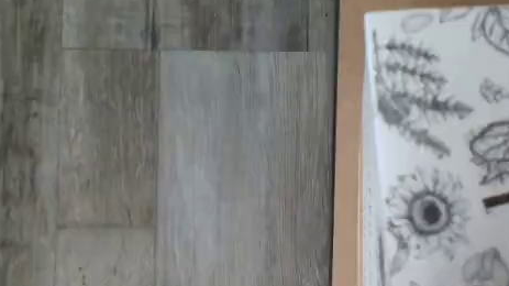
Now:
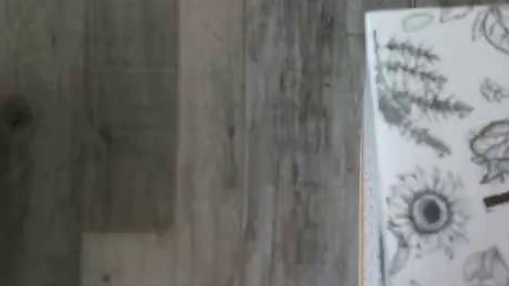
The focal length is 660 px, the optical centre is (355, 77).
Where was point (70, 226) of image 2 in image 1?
out of view
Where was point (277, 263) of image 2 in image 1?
out of view
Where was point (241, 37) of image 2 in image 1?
out of view
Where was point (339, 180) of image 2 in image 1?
[47, 241]
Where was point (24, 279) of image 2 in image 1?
out of view
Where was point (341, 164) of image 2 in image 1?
[51, 219]
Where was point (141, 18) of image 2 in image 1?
out of view
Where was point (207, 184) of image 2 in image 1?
out of view
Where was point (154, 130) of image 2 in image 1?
out of view
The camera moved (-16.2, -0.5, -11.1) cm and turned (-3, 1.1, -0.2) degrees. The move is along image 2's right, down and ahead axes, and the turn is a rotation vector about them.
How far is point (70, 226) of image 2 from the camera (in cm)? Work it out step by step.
In image 1: out of view, so can't triangulate
Depth by eye ≈ 46.2 cm
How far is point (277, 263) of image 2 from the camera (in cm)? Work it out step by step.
In image 1: out of view, so can't triangulate
Depth by eye ≈ 46.9 cm
